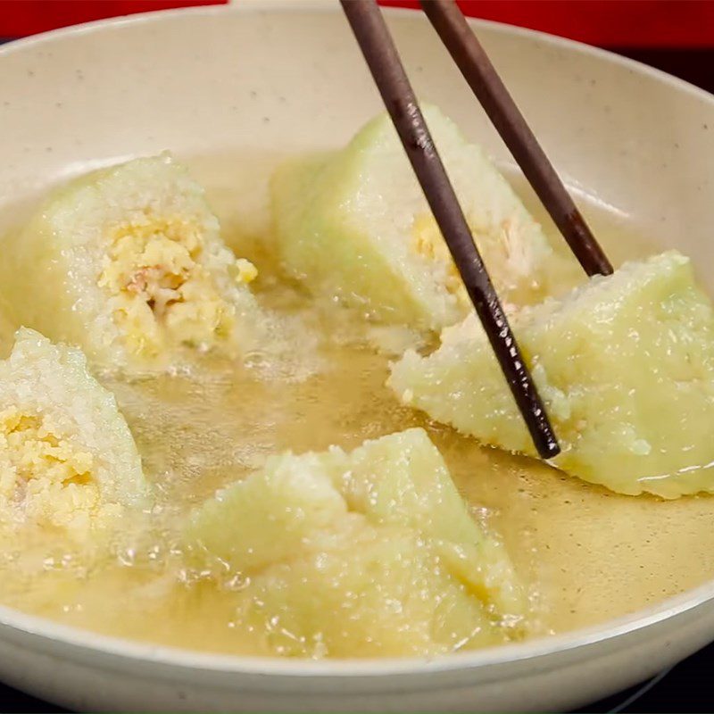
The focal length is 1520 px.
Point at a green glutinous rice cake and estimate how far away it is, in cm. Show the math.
Position in the image: (360, 554)
Edge pixels: (191, 522), (520, 586)
Size in pixels = sqrt((520 - 191)^2 + (586 - 522)^2) = 335 px
Physical size ≈ 8.5 cm
Depth = focal length * physical size / size in pixels = 1520 * 8.5 / 335 = 38.6 cm
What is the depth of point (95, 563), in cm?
40.6
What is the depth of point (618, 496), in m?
0.445
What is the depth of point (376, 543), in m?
0.380
